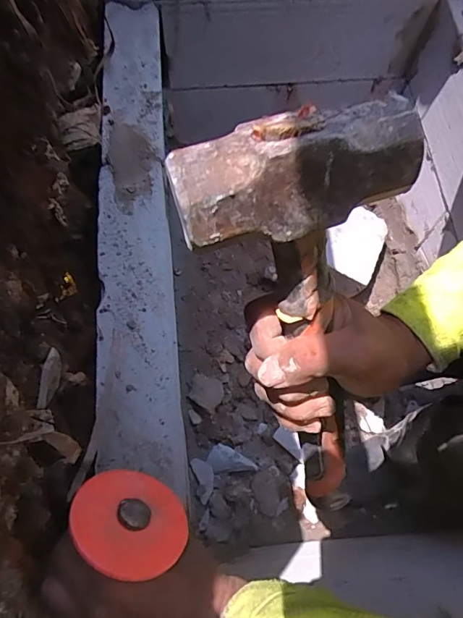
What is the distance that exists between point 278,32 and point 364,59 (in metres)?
0.21

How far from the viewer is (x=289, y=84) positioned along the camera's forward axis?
41.92 inches

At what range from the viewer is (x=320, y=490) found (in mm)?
349

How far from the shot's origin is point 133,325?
0.61 meters

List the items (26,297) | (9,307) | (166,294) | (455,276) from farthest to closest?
(166,294) > (26,297) > (9,307) > (455,276)

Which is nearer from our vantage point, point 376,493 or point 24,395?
point 24,395

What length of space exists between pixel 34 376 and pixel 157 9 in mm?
744

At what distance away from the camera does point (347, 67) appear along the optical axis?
1.02 metres

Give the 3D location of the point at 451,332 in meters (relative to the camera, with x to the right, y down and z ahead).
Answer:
(0.142, 0.015, 0.286)

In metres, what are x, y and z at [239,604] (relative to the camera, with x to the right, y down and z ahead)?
(0.005, 0.181, 0.271)

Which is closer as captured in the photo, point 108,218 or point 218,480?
point 108,218

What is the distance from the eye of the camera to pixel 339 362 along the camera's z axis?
0.24 metres

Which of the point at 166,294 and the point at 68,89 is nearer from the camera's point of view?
the point at 166,294

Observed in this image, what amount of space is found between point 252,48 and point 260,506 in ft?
3.19

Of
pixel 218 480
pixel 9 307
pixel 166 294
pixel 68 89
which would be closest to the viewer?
pixel 9 307

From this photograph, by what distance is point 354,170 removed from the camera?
0.19 meters

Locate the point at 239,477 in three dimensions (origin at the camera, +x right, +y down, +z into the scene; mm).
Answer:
(17, 342, 896)

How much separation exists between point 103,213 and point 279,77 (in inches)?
24.87

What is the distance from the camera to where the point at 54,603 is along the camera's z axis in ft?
0.95

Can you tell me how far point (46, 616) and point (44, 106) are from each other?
0.61 meters

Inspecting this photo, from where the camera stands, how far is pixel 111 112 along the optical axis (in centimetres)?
74.1

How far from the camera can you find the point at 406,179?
0.655 ft

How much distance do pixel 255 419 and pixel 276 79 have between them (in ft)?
2.62
